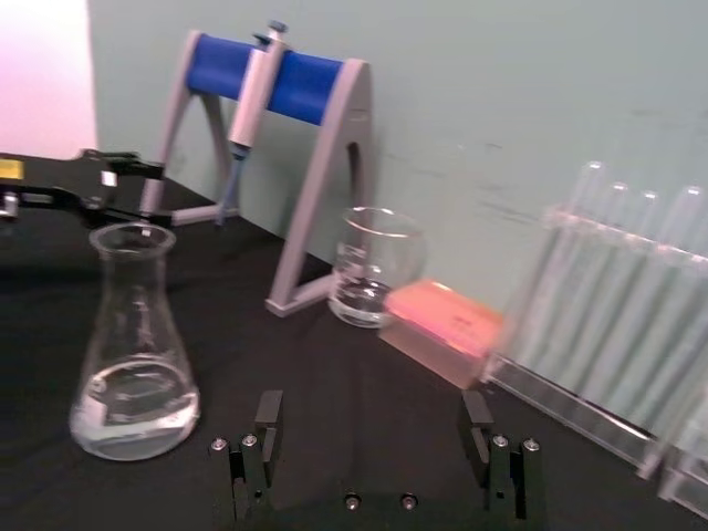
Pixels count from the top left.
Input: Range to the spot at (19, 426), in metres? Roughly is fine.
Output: 0.30 m.
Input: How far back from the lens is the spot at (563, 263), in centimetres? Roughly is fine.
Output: 43 cm.
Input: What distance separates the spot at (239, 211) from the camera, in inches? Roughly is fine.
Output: 29 in.
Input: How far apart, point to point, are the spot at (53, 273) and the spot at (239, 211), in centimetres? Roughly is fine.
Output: 32 cm.
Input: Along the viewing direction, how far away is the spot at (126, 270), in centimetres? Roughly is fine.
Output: 25 cm.
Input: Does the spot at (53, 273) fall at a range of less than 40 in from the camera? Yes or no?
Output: Yes.
